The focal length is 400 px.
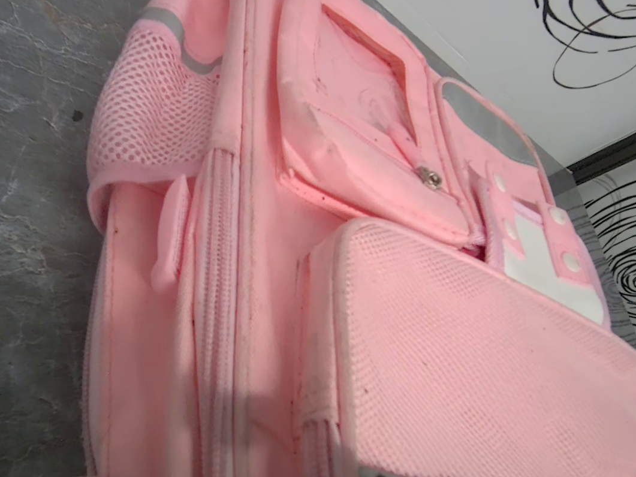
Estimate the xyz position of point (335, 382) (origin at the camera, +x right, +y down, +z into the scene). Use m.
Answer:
(0.004, 0.035, 0.106)

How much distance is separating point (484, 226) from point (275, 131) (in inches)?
5.22

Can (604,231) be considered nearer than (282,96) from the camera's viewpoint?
No

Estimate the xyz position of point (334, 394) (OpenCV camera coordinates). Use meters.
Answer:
(0.003, 0.037, 0.103)

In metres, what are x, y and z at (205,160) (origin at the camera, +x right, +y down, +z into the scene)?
(-0.038, -0.024, 0.131)

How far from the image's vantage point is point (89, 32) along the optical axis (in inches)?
8.16

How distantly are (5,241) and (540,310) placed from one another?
231 millimetres

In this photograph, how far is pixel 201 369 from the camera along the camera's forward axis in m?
0.100

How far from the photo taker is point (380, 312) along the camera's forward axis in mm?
132

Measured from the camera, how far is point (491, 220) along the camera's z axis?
0.241 meters

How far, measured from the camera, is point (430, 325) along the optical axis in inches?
5.76

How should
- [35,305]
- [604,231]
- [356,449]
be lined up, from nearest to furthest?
[356,449] → [35,305] → [604,231]

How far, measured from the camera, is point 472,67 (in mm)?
680

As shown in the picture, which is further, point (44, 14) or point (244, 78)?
point (44, 14)

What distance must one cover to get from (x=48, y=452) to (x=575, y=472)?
19.3 centimetres

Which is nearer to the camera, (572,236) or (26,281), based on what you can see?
(26,281)

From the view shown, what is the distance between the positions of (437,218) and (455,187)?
0.043m

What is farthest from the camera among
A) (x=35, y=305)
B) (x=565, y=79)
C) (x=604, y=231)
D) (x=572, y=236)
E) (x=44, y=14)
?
(x=604, y=231)

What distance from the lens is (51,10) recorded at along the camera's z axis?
0.642ft

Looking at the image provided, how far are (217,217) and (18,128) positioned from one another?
116mm

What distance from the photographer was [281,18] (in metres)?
0.193

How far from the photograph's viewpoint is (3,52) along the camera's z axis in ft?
0.552

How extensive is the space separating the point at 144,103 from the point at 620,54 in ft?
2.518
